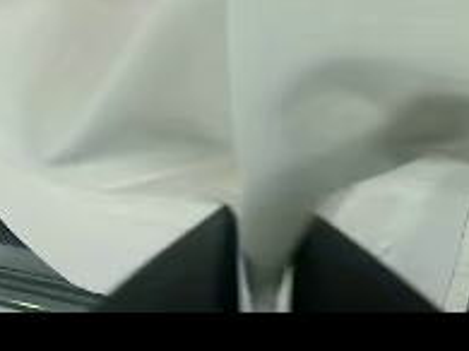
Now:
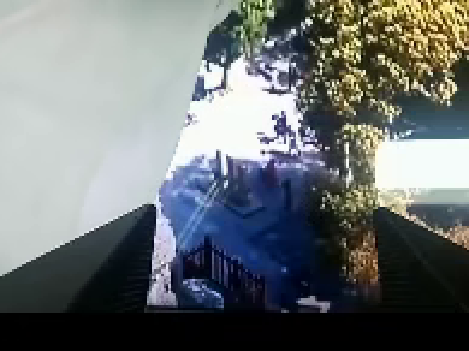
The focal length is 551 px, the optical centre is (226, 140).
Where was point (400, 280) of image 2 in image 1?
on the gripper
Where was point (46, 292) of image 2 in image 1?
on the gripper
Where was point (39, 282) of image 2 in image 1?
on the gripper
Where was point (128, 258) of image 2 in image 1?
on the gripper
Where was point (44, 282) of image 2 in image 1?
on the gripper
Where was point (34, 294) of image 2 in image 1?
on the gripper
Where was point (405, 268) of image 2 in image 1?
on the gripper
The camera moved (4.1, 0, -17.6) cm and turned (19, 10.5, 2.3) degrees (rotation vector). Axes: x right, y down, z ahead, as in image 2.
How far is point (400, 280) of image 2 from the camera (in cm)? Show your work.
Same point in image 1: it moves with the camera, so can't triangulate
Depth ≈ 15.2 cm
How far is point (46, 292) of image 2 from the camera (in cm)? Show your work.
Same point in image 1: it moves with the camera, so can't triangulate
Depth ≈ 10.8 cm
